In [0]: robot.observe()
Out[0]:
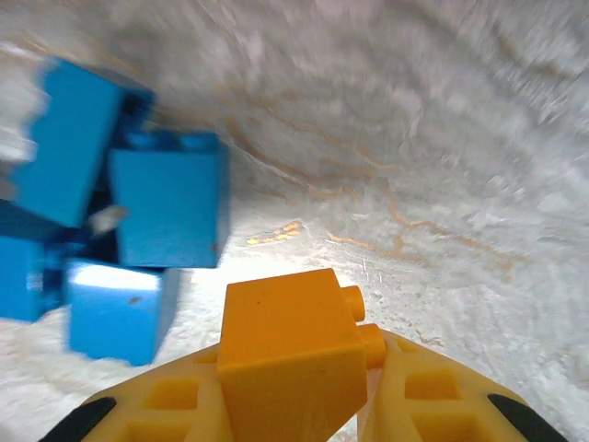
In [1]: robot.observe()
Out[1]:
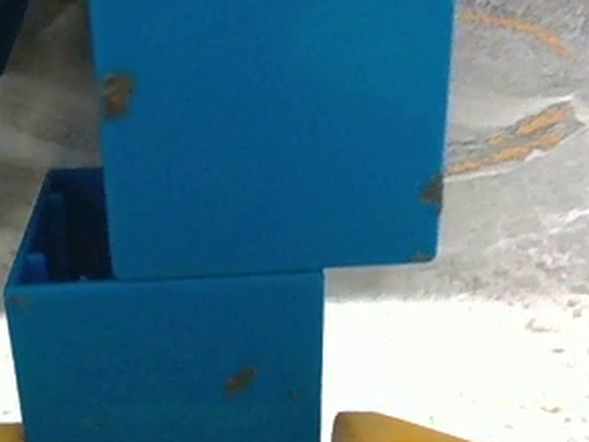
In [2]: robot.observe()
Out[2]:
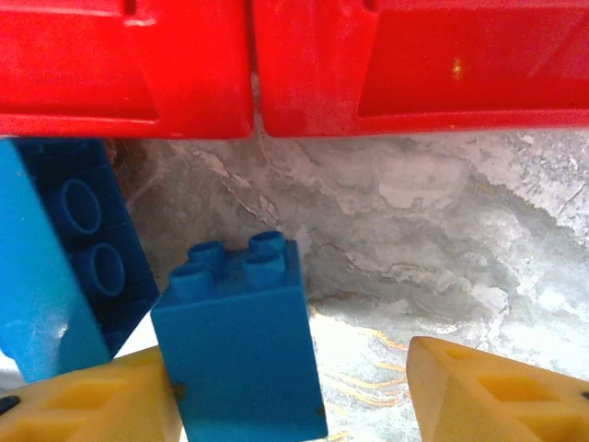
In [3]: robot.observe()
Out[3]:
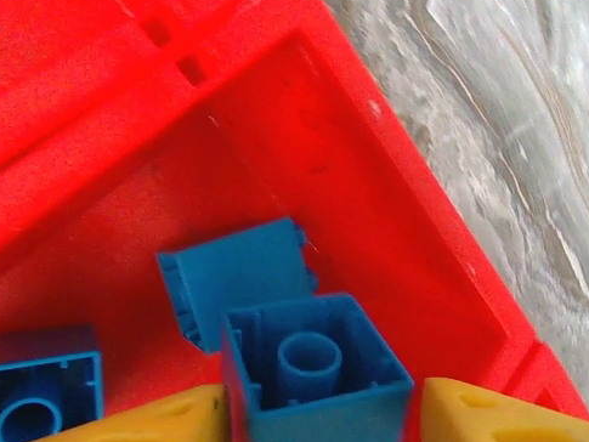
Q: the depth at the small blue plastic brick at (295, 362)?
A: approximately 3.9 inches
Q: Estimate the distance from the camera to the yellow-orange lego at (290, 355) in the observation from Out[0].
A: approximately 2.8 inches
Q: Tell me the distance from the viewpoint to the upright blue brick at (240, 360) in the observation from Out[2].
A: approximately 2.9 inches
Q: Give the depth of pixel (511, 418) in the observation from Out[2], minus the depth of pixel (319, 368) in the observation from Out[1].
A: -1.0 inches
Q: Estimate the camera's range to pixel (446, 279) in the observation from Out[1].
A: approximately 4.7 inches
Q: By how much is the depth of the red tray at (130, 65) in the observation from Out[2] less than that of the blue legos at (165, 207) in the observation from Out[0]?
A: 2.4 inches
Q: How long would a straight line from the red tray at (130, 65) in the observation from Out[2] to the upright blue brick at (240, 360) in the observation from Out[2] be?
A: approximately 2.3 inches
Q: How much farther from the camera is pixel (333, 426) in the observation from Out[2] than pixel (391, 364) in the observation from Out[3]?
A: 1.1 inches
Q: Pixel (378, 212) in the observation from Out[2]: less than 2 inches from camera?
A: no
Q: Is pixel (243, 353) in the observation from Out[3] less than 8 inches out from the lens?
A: yes
